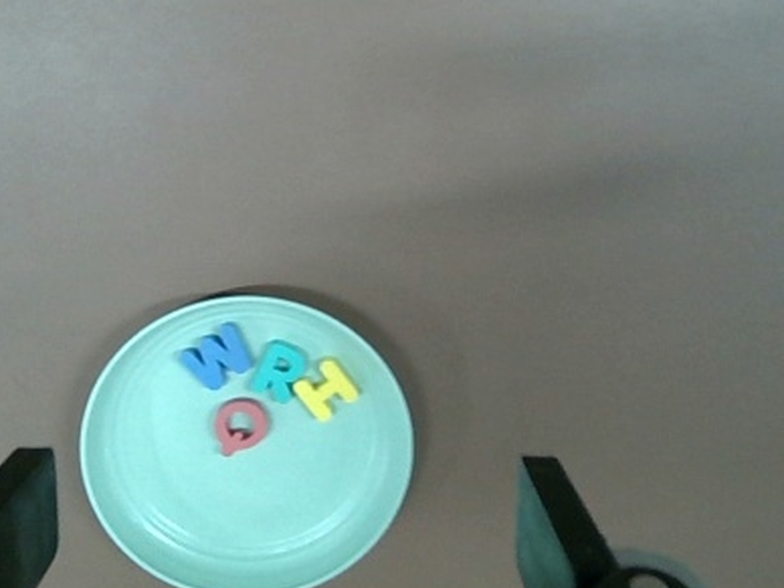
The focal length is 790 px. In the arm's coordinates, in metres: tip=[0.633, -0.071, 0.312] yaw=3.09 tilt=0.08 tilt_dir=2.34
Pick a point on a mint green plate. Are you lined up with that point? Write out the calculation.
Mint green plate: at (261, 522)
Spot straight below the gripper: (290, 228)
Error right in the image ≈ -0.023 m
Error up in the image ≈ -0.192 m
Image right, in the arm's axes = (cos(yaw), sin(yaw)) = (cos(3.09), sin(3.09)) = (-0.999, 0.052)
Image up, in the arm's axes = (-sin(yaw), cos(yaw)) = (-0.052, -0.999)
Move = error right × image right + error up × image up = -0.023 × (-0.999, 0.052) + (-0.192) × (-0.052, -0.999) = (0.033, 0.191) m
New position = tip + move = (0.633, -0.071) + (0.033, 0.191) = (0.666, 0.120) m
Distance to move = √(0.033² + 0.191²) = 0.194 m
Lined up (within 0.02 m)? 0.194 ≥ 0.02, so no
